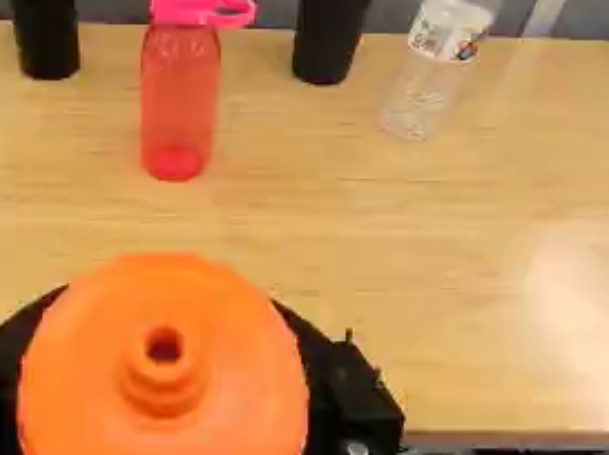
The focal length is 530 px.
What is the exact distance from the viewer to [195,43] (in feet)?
1.33

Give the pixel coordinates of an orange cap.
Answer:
(163, 418)

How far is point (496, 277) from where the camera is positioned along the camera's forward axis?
1.571 ft

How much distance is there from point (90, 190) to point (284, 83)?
30.6 centimetres

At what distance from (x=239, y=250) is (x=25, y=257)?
173mm

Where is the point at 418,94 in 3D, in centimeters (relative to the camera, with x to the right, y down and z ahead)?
(10.7, -13.3, 57.9)

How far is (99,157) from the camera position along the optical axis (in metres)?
0.49

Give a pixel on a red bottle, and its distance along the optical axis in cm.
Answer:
[177, 105], 43.4 cm

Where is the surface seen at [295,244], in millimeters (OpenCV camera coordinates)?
(-10, 14, 459)

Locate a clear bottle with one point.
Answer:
(447, 41)

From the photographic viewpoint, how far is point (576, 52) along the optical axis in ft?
2.89

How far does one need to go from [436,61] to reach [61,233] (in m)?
0.38

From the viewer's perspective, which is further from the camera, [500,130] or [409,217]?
[500,130]

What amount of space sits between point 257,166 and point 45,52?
287mm

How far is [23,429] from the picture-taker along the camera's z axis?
107mm

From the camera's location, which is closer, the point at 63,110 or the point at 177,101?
the point at 177,101

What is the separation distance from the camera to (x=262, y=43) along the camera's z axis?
2.451 ft

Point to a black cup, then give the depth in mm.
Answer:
[335,1], 609 mm

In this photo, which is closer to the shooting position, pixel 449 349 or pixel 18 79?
pixel 449 349

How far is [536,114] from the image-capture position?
2.330 ft

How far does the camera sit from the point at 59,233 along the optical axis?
0.41 meters
